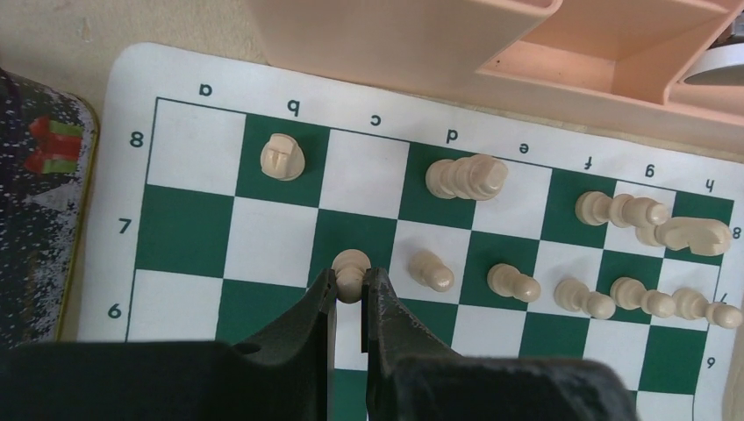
the tan pawn near (x=510, y=282) length: 3 centimetres
